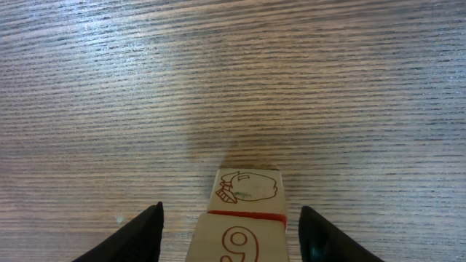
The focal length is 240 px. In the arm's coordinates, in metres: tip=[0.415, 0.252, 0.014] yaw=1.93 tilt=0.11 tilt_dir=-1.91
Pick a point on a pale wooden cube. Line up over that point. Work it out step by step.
Pale wooden cube: at (231, 239)
Spot straight below the gripper: (234, 184)
Gap right in the image ≈ 0.002 m
Gap up in the image ≈ 0.009 m, after correcting for the viewing angle (in raw pixels, the point is below the landing spot)
Image right, in the arm's axes = (cos(yaw), sin(yaw)) = (cos(1.93), sin(1.93)) = (-0.352, 0.936)
Image up, in the arm's axes = (-sin(yaw), cos(yaw)) = (-0.936, -0.352)
Move = gap right × image right + gap up × image up = 0.002 × (-0.352, 0.936) + 0.009 × (-0.936, -0.352) = (-0.009, -0.001) m
Goal = tip + move = (0.415, 0.252) + (-0.009, -0.001) = (0.406, 0.251) m
Distance to move = √((-0.009)² + (-0.001)²) = 0.009 m
Lined up already (within 0.02 m)? 0.009 < 0.02, so yes
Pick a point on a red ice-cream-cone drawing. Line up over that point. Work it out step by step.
Red ice-cream-cone drawing: at (246, 186)
Spot straight below the gripper: (234, 184)
Gap right in the image ≈ 0.006 m
Gap up in the image ≈ 0.010 m
Image right, in the arm's axes = (cos(yaw), sin(yaw)) = (cos(1.93), sin(1.93)) = (-0.352, 0.936)
Image up, in the arm's axes = (-sin(yaw), cos(yaw)) = (-0.936, -0.352)
Move = gap right × image right + gap up × image up = 0.006 × (-0.352, 0.936) + 0.010 × (-0.936, -0.352) = (-0.011, 0.002) m
Goal = tip + move = (0.415, 0.252) + (-0.011, 0.002) = (0.404, 0.254) m
Distance to move = √((-0.011)² + 0.002²) = 0.011 m
Lined up already (within 0.02 m)? 0.011 < 0.02, so yes
